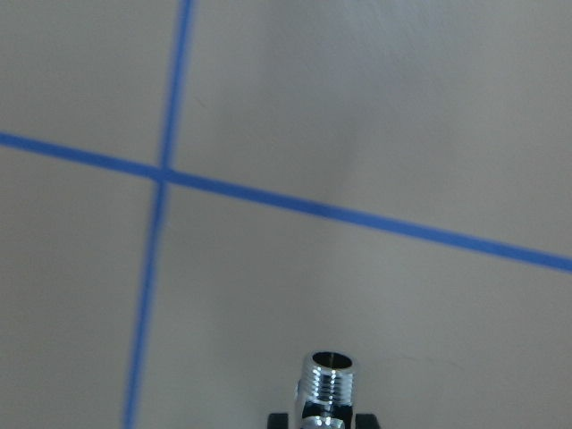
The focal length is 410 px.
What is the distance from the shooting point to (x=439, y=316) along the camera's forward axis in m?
0.296

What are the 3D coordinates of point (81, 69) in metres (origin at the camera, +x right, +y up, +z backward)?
(-0.148, 0.104, -0.298)

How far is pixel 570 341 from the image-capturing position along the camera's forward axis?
290mm

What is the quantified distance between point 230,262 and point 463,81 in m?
0.206

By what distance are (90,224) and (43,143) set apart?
7.0 cm

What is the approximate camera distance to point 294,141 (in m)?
0.292

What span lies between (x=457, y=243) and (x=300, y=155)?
126mm

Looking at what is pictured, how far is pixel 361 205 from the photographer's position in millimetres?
292

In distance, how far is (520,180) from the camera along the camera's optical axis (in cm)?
28.2

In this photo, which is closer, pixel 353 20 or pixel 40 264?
pixel 353 20

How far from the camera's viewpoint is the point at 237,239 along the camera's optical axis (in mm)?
302

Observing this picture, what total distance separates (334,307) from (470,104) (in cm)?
17.1

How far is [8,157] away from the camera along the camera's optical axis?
1.014 ft

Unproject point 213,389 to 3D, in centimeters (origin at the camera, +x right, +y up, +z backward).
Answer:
(-5.6, -13.5, -31.5)

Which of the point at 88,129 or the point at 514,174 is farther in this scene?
the point at 88,129

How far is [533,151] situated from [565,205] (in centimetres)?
4.3

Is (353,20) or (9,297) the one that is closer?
(353,20)

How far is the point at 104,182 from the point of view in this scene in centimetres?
30.5

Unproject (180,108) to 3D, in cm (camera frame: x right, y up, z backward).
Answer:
(-7.5, 7.5, -29.5)

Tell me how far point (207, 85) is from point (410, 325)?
0.226 meters

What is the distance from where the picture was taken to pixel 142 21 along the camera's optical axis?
29.1cm
